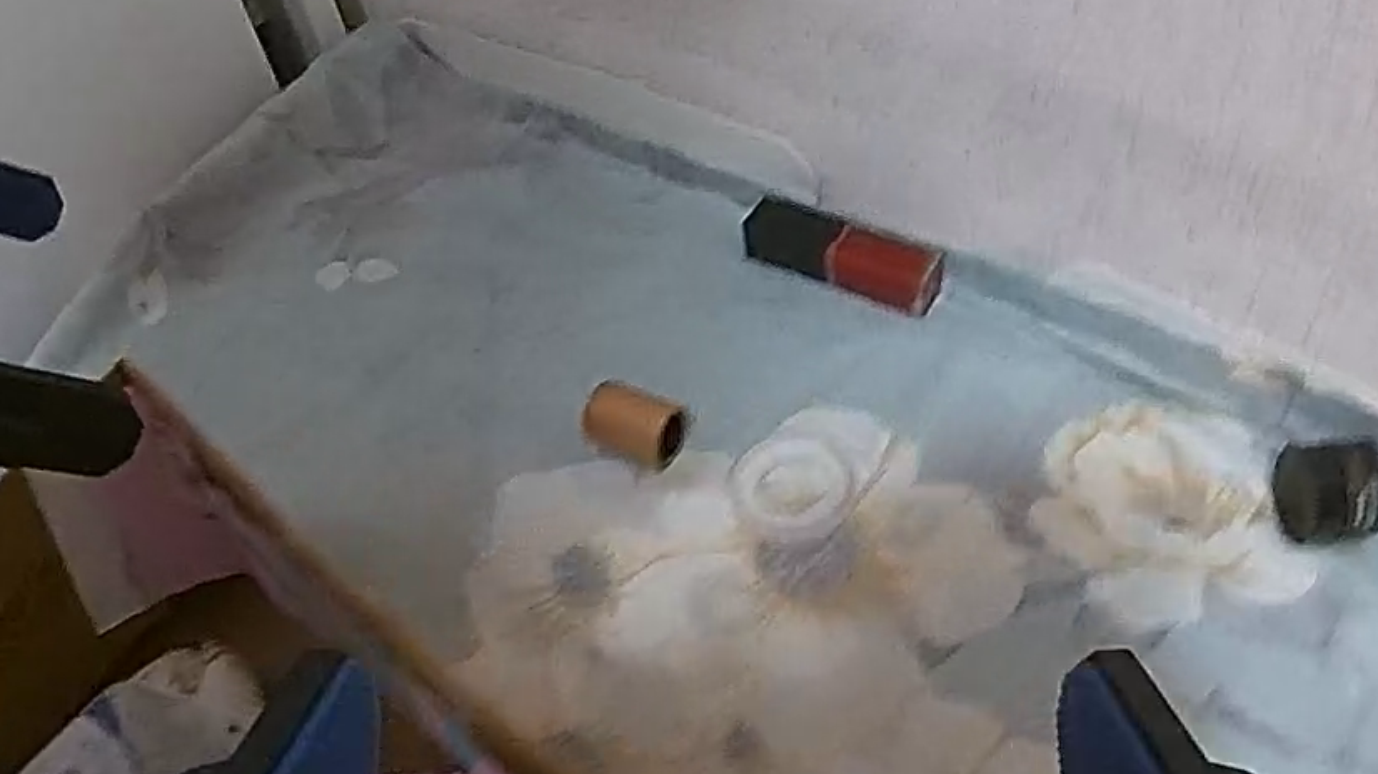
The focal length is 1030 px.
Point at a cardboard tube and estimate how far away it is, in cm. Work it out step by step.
Position in the image: (623, 417)
Edge pixels: (587, 400), (682, 448)
Apparent size = sqrt((682 - 587)^2 + (448 - 400)^2) = 106 px
Actual size: about 3.9 cm
Distance = focal length * actual size / apparent size = 1030 * 3.9 / 106 = 37.9 cm
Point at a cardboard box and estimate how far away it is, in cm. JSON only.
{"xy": [65, 591], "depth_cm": 29.6}
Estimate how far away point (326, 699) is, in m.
0.10
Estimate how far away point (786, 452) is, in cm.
36.3
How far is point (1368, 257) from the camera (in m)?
0.27
